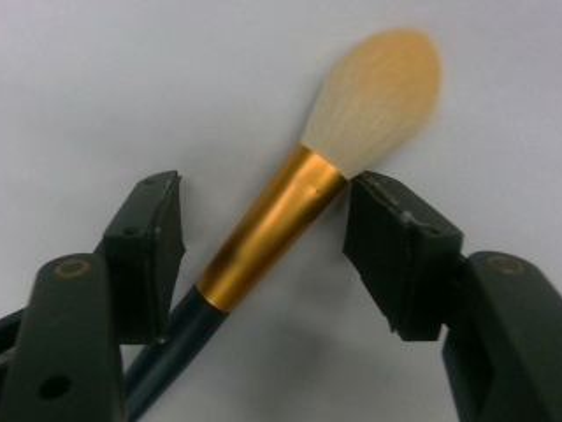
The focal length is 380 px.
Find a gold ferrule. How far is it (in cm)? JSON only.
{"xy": [308, 181], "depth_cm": 8.8}
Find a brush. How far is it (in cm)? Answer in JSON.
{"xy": [374, 104], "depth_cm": 8.1}
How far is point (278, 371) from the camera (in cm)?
11.8
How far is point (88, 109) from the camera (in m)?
0.105
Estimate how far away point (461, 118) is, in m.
0.105
